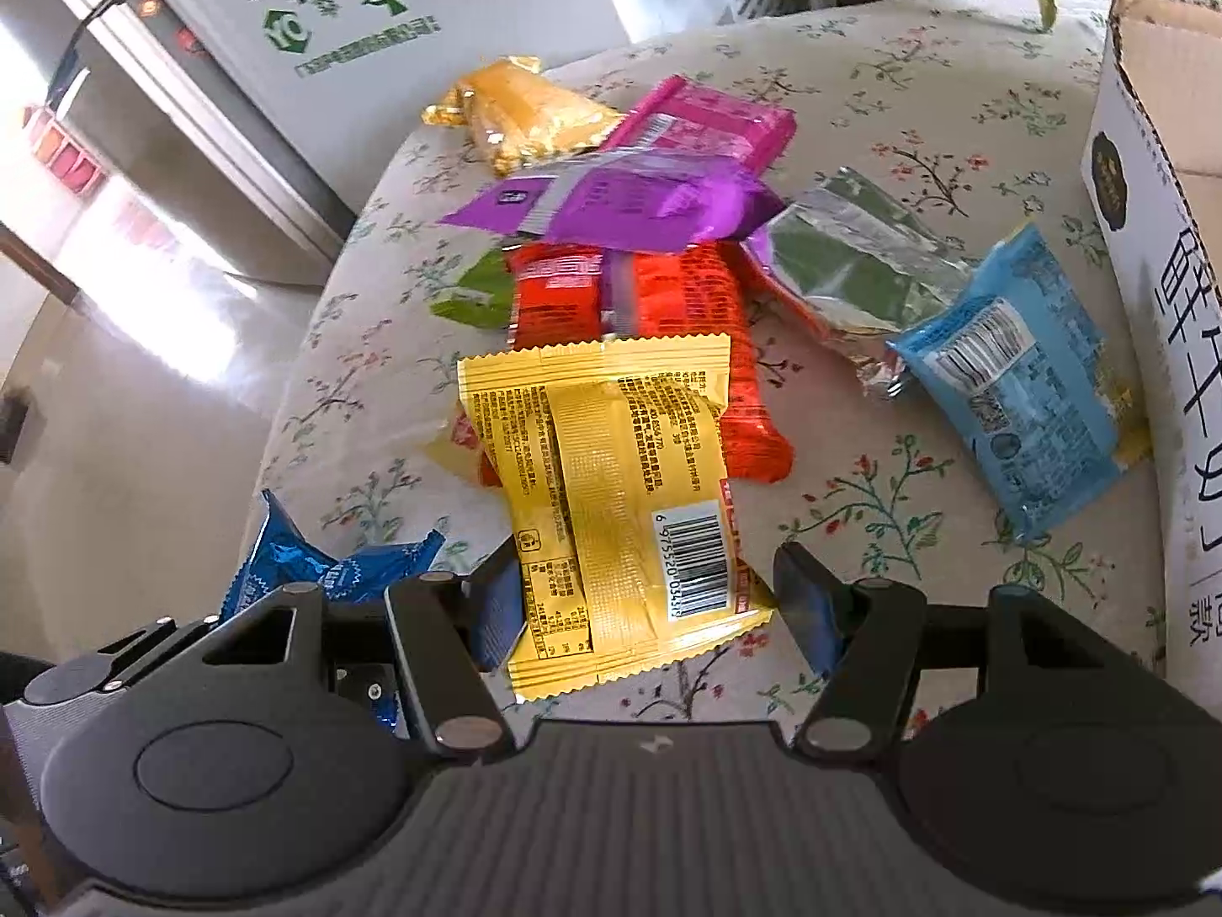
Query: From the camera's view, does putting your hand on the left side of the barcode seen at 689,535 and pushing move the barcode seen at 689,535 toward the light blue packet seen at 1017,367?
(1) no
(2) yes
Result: 2
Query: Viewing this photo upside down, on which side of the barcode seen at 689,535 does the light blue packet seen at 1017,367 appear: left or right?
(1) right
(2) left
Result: 2
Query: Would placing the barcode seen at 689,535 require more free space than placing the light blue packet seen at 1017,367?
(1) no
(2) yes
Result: 1
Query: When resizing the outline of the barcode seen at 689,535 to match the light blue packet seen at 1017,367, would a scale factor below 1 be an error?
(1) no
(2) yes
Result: 2
